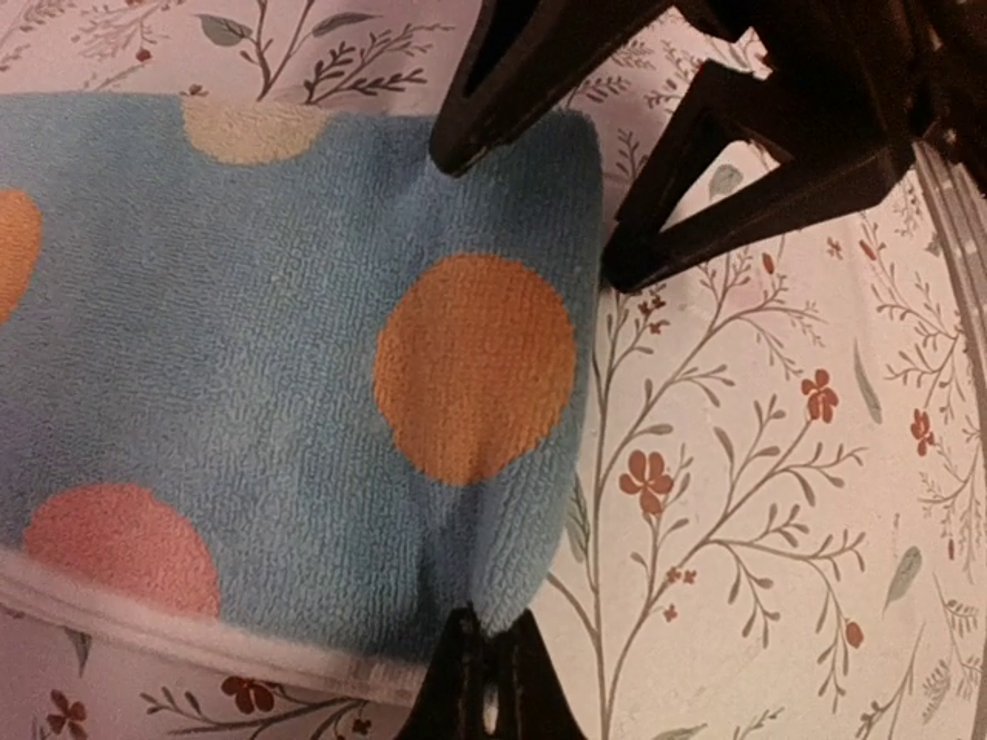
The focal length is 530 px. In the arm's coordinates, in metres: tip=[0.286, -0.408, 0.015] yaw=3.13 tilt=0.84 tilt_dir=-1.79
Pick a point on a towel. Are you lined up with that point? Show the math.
Towel: pixel (296, 350)
Where the gripper would land if it went straight down: (479, 621)
Offset right in the picture: about -0.043 m
Offset up in the picture: about 0.056 m
Picture right, in the arm's axes = (cos(yaw), sin(yaw)) = (cos(3.13), sin(3.13)) = (-1.000, 0.012)
Picture up, in the arm's axes = (-sin(yaw), cos(yaw)) = (-0.012, -1.000)
Move = offset right * picture right + offset up * picture up = -0.043 * (-1.000, 0.012) + 0.056 * (-0.012, -1.000) = (0.042, -0.057) m
New position = tip + move = (0.286, -0.408) + (0.042, -0.057) = (0.328, -0.465) m
Length of the move = sqrt(0.042^2 + (-0.057)^2) = 0.071 m
Lined up (within 0.02 m)? 0.071 >= 0.02, so no
